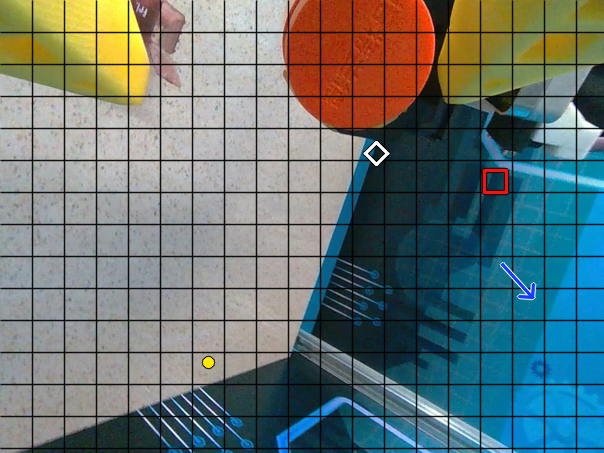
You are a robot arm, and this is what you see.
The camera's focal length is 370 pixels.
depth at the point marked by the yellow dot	57.8 cm.
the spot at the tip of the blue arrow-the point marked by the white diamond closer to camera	The spot at the tip of the blue arrow.
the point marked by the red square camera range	69.4 cm.
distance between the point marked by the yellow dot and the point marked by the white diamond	55.0 cm.
